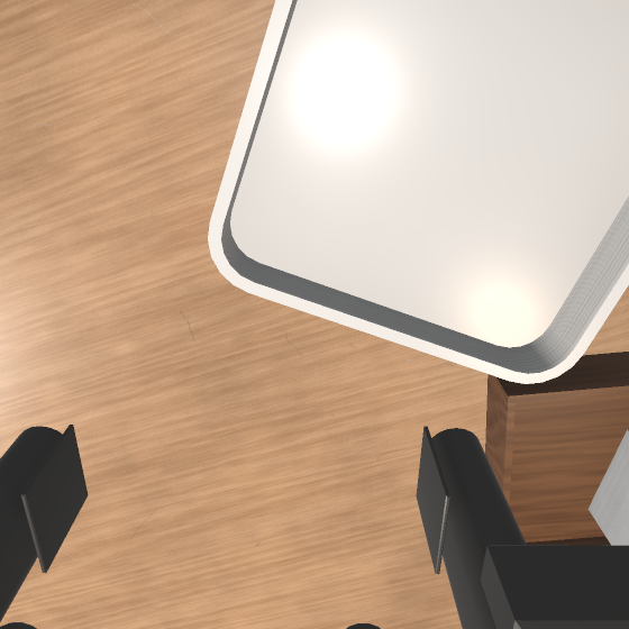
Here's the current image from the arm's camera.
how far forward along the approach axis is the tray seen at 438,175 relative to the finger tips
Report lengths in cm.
14.5 centimeters

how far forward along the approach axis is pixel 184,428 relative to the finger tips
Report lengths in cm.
14.9 centimeters

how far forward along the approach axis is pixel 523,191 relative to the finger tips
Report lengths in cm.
14.5 centimeters

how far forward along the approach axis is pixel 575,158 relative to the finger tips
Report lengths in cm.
14.5 centimeters

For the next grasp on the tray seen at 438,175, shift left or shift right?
right

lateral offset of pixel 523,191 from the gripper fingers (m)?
0.103 meters right

